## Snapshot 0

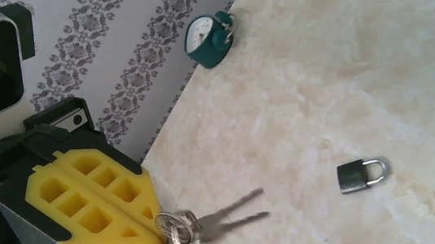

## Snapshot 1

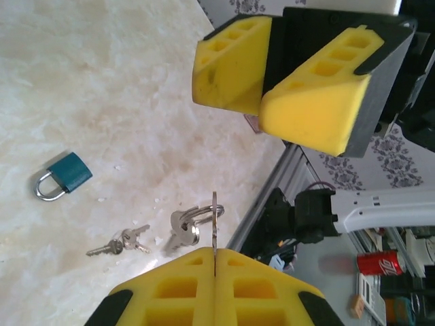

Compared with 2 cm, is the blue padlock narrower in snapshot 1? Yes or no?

No

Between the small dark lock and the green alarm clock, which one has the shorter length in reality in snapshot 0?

The small dark lock

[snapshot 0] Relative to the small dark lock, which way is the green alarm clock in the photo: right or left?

Left

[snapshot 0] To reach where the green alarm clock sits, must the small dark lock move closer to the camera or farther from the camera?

Farther

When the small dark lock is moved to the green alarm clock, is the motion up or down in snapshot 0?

Up

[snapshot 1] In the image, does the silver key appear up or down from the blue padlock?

Down

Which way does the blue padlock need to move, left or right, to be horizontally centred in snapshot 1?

Right

